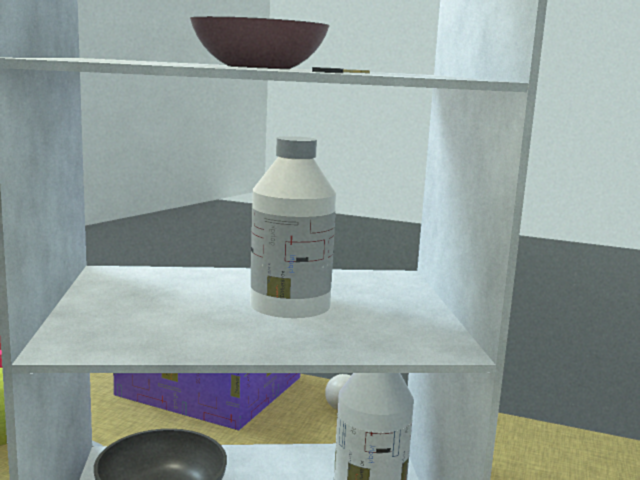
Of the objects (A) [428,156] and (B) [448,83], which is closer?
(B) [448,83]

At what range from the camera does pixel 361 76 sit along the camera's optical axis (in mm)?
405

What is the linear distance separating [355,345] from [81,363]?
17.6cm

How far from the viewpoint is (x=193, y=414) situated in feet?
2.441

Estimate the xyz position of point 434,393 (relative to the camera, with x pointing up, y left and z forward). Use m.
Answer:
(-0.129, -0.097, 0.600)

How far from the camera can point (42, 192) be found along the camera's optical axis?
484 millimetres

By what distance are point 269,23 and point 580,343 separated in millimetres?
2763

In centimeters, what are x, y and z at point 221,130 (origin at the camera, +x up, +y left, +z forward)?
(83.5, 75.1, 542.2)

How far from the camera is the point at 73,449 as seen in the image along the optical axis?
0.594 meters

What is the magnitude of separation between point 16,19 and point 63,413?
11.80 inches

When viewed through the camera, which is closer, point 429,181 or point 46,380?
point 46,380

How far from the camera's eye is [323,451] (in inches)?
26.94

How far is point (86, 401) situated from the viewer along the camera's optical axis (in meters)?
0.642

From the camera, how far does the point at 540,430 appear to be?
75.6 centimetres

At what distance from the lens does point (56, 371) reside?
0.429 metres

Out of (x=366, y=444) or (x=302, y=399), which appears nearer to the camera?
(x=366, y=444)

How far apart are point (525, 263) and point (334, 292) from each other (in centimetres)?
370.9

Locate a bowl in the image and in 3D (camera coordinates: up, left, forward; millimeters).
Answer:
[259,40], at (129, 39, 459)
